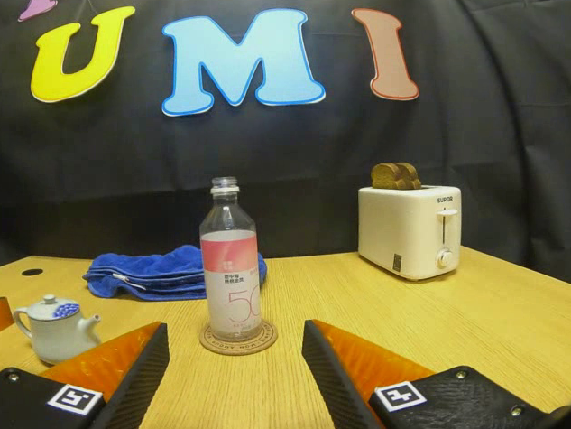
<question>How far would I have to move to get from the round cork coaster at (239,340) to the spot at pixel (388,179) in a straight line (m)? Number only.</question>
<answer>0.374</answer>
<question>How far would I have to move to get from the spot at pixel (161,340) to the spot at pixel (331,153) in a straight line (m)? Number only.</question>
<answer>0.525</answer>
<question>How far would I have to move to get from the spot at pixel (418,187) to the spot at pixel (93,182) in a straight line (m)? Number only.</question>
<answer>0.652</answer>
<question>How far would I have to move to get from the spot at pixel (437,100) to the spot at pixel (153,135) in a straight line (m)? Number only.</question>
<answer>0.674</answer>
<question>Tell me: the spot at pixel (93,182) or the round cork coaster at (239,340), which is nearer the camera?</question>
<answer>round cork coaster at (239,340)</answer>
